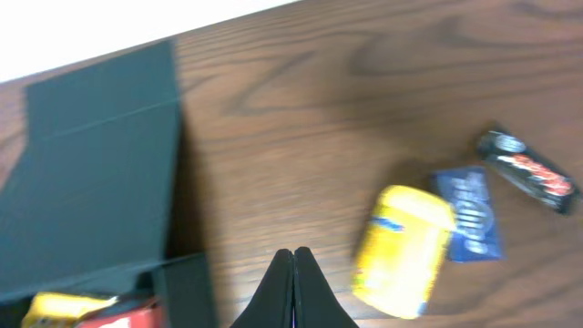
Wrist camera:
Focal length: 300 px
Distance from the blue packet @ (467, 211) to the loose yellow packet @ (403, 248) in inches?
approximately 2.8 inches

Is the black chocolate bar more than 0.6 inches in width? (yes/no)
yes

